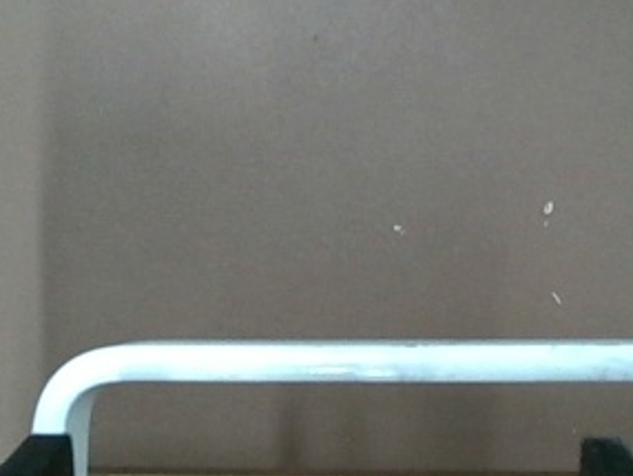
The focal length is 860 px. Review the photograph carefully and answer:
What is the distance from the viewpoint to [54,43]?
0.331 m

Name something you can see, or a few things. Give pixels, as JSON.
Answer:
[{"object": "white handle", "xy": [450, 364]}]

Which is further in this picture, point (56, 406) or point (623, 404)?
point (623, 404)

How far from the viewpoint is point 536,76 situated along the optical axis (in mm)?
303

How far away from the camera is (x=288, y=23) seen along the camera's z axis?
1.036 ft

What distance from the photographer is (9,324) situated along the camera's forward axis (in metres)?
0.341

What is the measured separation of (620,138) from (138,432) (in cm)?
21.0

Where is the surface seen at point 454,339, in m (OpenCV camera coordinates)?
(0.051, 0.037, 0.315)

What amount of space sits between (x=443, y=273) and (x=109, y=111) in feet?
0.458

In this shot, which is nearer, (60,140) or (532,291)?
(532,291)

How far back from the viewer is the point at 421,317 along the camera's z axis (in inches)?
12.43

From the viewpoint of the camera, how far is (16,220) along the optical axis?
0.338 meters

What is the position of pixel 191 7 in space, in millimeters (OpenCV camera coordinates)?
(-47, -87, 321)

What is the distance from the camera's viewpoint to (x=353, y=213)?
31.7cm

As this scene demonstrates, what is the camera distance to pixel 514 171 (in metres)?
0.307

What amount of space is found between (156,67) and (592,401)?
20.3 centimetres

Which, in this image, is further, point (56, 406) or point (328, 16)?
point (328, 16)

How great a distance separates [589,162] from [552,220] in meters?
0.025
